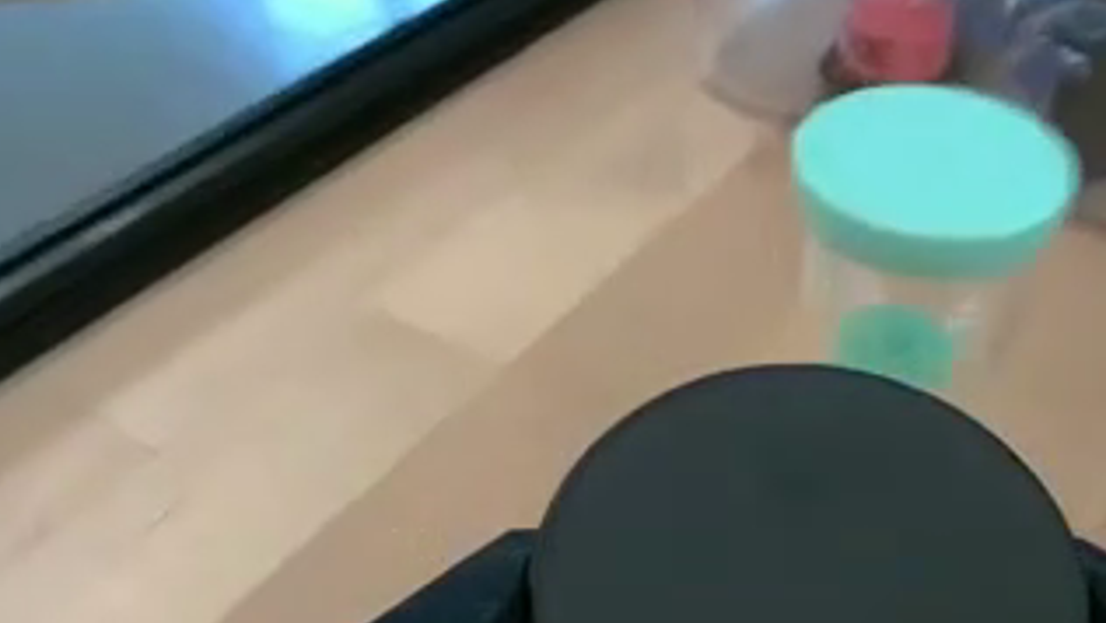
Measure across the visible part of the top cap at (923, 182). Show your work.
Actual size ≈ 4.3 cm
Endpoints: (796, 182), (1076, 182)
Size in the image = 1076 - 796 = 280 px
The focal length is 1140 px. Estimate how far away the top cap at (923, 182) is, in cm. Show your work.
Distance from the camera = focal length · actual size / size in the image = 1140 · 4.3 / 280 = 17.5 cm
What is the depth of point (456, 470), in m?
0.259
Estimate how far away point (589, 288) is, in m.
0.305
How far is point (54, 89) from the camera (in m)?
2.015
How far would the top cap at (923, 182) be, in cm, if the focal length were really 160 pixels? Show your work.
Distance from the camera = focal length · actual size / size in the image = 160 · 4.3 / 280 = 2.5 cm
